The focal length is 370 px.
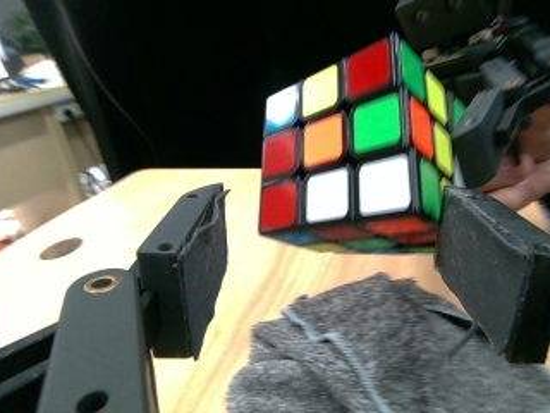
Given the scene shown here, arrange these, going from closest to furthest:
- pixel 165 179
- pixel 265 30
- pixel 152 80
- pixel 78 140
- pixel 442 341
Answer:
pixel 442 341
pixel 165 179
pixel 265 30
pixel 152 80
pixel 78 140

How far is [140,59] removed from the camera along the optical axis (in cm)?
137.4

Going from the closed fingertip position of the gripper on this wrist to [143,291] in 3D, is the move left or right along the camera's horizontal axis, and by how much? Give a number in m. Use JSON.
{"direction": "left", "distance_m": 0.042}

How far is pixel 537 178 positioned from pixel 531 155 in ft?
0.05

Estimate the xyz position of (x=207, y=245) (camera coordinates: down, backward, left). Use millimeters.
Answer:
(9, -90, 16)

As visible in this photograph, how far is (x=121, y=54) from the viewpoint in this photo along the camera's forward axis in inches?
54.76

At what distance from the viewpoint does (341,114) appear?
0.13 meters

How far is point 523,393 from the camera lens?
0.588 ft

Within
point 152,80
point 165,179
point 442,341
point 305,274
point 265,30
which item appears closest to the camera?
point 442,341

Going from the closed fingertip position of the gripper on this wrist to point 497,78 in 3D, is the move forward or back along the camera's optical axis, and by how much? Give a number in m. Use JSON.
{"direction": "forward", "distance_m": 0.049}

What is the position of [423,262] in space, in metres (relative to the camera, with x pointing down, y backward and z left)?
(0.049, -0.323, -0.132)

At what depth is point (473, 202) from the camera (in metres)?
0.09

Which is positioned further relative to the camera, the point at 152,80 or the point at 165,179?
the point at 152,80

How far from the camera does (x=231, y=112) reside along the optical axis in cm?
133.0

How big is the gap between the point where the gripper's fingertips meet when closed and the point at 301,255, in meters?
0.26

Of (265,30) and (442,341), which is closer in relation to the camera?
(442,341)

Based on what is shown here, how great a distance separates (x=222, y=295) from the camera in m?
0.33

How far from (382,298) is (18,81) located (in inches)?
86.24

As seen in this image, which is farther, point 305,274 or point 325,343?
point 305,274

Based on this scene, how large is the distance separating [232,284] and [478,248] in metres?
0.28

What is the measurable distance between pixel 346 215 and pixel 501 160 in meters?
0.07

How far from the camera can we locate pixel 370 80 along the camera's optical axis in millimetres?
129

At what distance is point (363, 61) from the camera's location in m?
0.13

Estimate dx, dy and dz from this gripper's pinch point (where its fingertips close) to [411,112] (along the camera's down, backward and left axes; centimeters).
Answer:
(-3.2, -0.5, -2.7)

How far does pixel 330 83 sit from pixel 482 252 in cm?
8.9

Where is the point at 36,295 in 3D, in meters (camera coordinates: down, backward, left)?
(0.086, -0.371, 0.230)

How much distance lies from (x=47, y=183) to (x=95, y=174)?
339 millimetres
